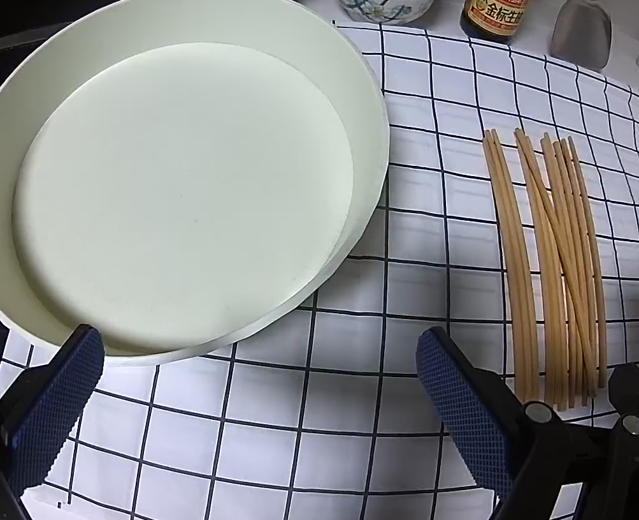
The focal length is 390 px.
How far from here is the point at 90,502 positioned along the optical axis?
0.189 m

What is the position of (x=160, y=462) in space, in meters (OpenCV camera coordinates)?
(-0.093, 0.130, 0.207)

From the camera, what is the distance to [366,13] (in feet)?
1.055

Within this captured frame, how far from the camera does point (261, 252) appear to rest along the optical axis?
9.46 inches

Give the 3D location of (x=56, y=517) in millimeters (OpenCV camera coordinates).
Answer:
(-169, 187, 181)

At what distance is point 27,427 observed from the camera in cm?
5.9

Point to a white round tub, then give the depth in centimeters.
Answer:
[171, 201], 24.5 centimeters

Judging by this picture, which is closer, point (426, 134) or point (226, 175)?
point (226, 175)

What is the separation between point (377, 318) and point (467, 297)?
0.228 feet

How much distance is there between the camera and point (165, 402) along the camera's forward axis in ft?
0.729

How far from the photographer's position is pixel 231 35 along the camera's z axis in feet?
0.941

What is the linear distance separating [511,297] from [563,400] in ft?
0.311

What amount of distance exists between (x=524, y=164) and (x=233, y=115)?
25.3 cm

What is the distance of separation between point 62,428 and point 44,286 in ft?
0.621

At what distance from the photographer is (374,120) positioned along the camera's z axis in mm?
222

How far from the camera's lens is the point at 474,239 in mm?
283

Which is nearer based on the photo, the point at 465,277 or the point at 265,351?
the point at 265,351
